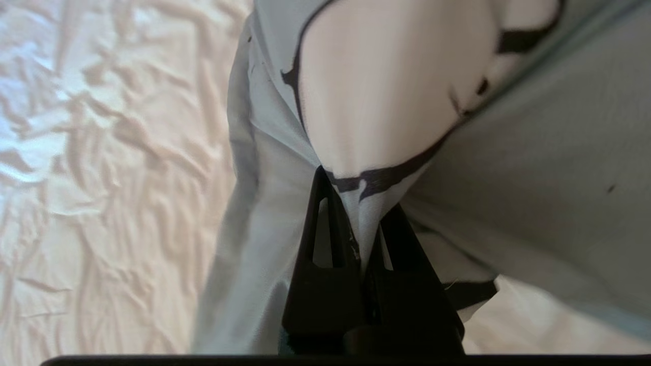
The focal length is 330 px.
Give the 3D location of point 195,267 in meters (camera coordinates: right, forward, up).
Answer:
(-0.159, 0.408, -0.103)

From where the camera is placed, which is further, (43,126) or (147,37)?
(43,126)

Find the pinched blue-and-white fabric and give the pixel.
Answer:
(368, 214)

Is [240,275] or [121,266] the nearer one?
[240,275]

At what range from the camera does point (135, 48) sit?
586 millimetres

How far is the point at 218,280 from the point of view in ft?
1.22

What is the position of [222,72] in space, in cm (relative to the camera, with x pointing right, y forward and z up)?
(-13.8, 44.8, 15.2)

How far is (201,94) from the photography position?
18.23 inches

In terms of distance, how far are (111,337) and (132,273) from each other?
9.9 cm

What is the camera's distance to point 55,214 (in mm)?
617

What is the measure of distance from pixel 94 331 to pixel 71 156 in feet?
1.09

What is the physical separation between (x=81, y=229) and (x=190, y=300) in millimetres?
302

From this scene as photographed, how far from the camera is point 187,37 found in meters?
0.51

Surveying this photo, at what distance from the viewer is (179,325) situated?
41.2 centimetres

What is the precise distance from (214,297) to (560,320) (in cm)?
33.2

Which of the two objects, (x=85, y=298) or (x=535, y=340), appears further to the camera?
(x=85, y=298)

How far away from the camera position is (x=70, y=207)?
1.943ft

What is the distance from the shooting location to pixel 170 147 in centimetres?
47.5
